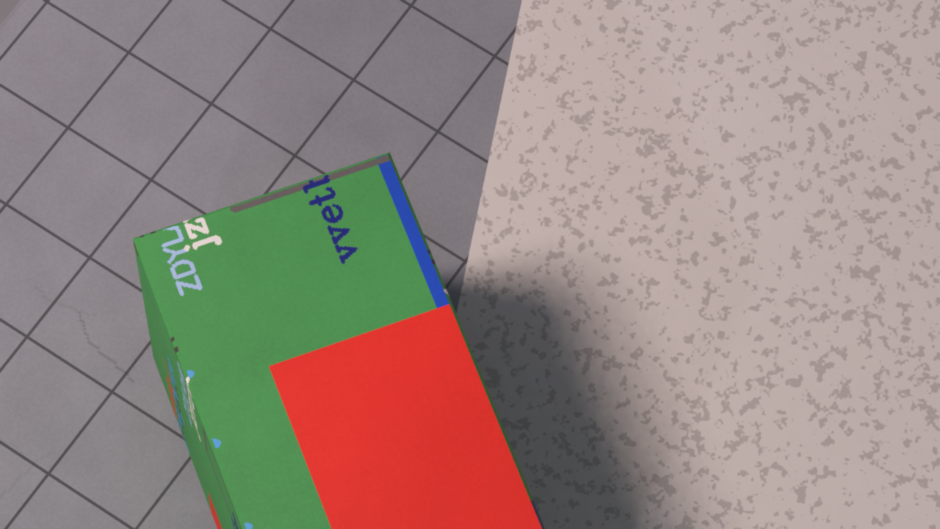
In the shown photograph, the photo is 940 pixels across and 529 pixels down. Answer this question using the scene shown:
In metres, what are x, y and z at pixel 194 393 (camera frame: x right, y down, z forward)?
(-0.066, 0.031, 0.869)

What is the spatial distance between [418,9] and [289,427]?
6.86 inches

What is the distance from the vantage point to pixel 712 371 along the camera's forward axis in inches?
37.62

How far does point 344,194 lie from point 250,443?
6.9 centimetres

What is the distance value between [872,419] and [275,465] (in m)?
0.175

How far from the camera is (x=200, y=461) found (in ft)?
2.993

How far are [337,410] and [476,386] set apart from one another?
34mm

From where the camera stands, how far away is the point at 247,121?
0.984 m

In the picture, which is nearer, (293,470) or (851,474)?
(293,470)

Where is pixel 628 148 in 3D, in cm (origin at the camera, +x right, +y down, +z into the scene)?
(4.3, -3.1, 98.2)

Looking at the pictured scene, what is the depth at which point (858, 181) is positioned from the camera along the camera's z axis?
0.979 metres

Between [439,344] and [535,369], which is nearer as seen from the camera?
[439,344]

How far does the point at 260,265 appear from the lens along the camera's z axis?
0.883m

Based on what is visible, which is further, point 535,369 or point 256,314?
point 535,369

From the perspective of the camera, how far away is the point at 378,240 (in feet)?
2.906

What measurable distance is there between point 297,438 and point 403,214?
2.51 inches

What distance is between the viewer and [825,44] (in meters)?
0.996

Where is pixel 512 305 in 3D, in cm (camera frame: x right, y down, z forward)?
(1.1, 1.1, 96.3)

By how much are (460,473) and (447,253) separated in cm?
12.0

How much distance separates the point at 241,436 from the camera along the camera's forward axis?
0.865 meters

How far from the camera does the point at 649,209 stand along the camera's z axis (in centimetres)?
97.5
